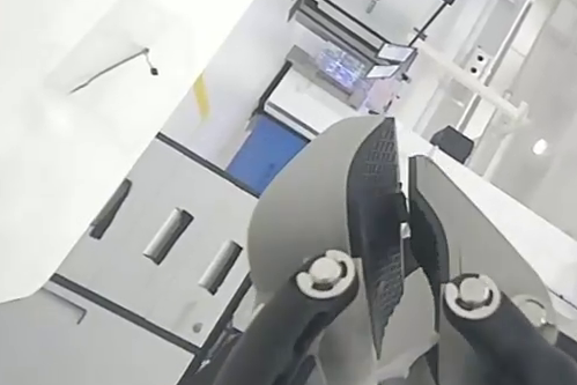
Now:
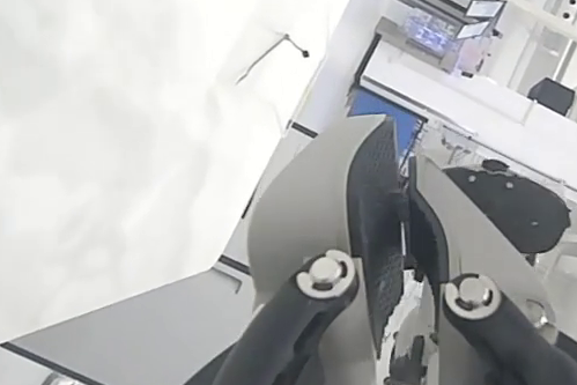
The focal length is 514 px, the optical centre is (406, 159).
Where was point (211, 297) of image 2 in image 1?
[45, 324]
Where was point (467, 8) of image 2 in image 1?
[379, 50]
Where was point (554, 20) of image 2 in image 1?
[462, 73]
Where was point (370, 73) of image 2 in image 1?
[276, 99]
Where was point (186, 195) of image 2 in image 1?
out of view
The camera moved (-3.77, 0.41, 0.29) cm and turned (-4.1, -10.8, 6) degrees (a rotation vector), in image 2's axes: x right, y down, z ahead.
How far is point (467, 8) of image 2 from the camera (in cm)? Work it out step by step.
In image 1: (379, 50)
Lens distortion: small
Without the rotation = (379, 50) rotated by (4.1, 10.8, -6) degrees = (463, 8)
Shift in x = 463 - 467 = -4 px, too small to triangulate
Depth: about 420.5 cm
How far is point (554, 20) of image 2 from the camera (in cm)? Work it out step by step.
In image 1: (462, 73)
Lens distortion: small
Without the rotation = (462, 73) rotated by (4.1, 10.8, -6) degrees = (553, 20)
Shift in x = 553 - 554 = -1 px, too small to triangulate
Depth: about 611.6 cm
